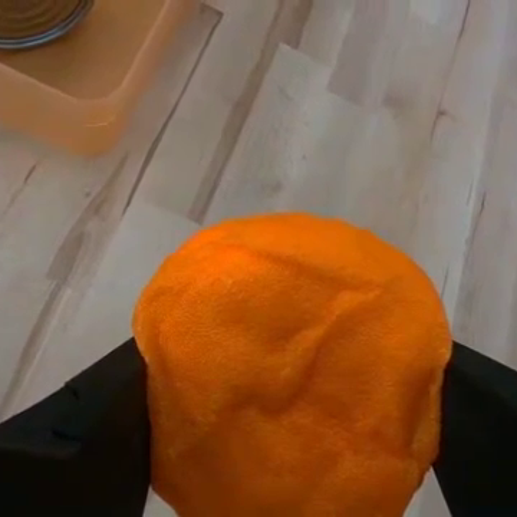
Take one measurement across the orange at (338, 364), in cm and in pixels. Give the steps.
Real size ≈ 5.6 cm
Endpoints: (145, 364), (447, 364)
Apparent size = 447 − 145 = 302 px
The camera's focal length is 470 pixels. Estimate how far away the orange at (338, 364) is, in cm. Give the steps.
Distance = focal length × real size / apparent size = 470 × 5.6 / 302 = 8.7 cm
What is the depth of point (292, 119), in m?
0.32
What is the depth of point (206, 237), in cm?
8.9
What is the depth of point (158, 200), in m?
0.28
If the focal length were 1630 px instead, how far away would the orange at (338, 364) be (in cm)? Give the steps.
Distance = focal length × real size / apparent size = 1630 × 5.6 / 302 = 30.2 cm
